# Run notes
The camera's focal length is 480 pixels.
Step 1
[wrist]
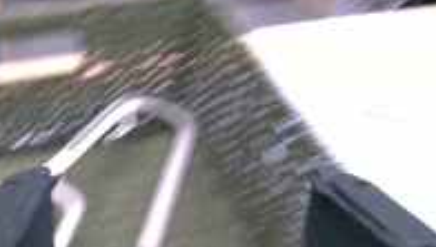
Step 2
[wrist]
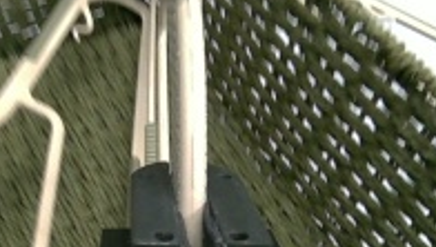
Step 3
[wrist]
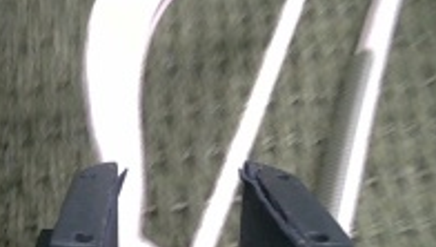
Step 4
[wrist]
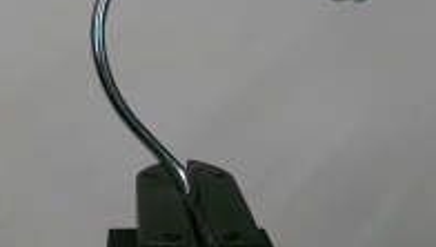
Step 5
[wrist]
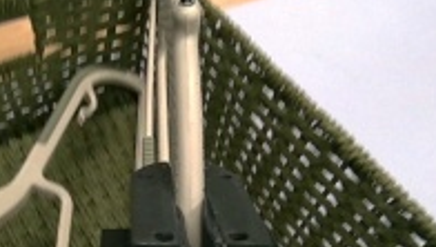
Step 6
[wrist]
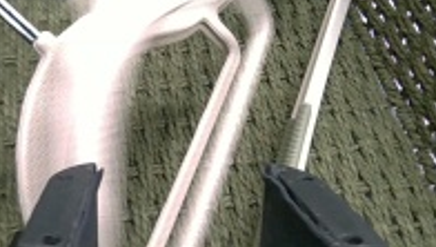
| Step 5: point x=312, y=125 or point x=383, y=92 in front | point x=312, y=125 |
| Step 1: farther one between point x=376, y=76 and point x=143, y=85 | point x=376, y=76 |
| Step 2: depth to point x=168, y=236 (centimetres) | 7.9 |
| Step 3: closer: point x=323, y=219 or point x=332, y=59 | point x=323, y=219 |
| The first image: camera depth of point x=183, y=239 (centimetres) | 31.8 |
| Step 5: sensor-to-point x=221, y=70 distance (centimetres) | 30.0 |
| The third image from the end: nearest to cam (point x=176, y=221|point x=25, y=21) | point x=176, y=221 |
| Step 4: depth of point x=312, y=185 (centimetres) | 21.7 |
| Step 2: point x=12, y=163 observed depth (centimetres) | 25.5 |
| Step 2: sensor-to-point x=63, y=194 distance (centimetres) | 25.1 |
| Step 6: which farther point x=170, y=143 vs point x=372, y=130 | point x=372, y=130 |
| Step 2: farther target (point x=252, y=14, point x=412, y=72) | point x=252, y=14 |
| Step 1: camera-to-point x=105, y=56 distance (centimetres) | 33.8 |
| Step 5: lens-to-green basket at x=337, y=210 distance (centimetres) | 25.8 |
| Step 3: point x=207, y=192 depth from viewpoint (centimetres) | 21.4 |
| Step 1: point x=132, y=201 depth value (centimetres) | 33.4 |
